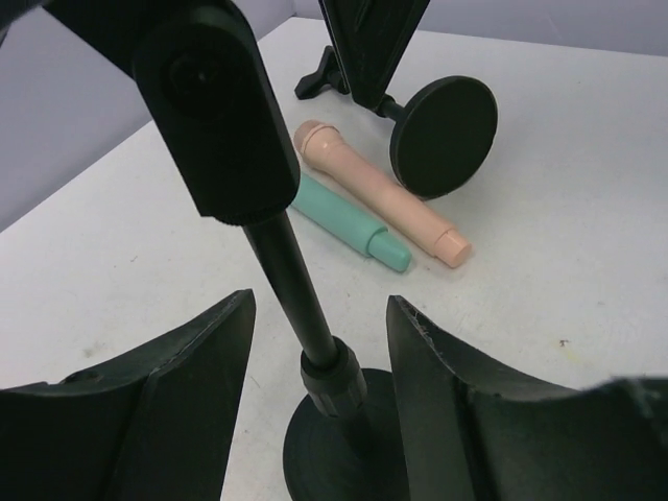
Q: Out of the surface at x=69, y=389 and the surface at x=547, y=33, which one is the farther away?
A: surface at x=547, y=33
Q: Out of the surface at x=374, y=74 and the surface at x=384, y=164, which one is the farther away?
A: surface at x=384, y=164
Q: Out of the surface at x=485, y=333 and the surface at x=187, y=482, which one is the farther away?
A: surface at x=485, y=333
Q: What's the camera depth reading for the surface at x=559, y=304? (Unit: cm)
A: 31.2
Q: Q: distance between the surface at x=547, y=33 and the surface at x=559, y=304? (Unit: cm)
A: 45.3
